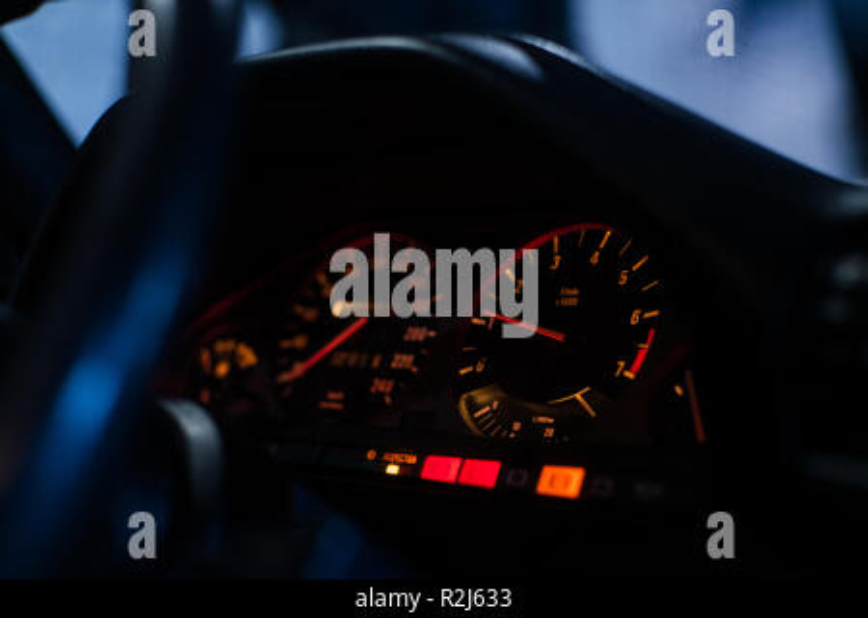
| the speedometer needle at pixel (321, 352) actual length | 5 centimeters. |
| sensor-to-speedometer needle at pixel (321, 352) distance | 66 centimeters. |
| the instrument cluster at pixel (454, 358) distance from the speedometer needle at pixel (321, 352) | 8 centimeters. |
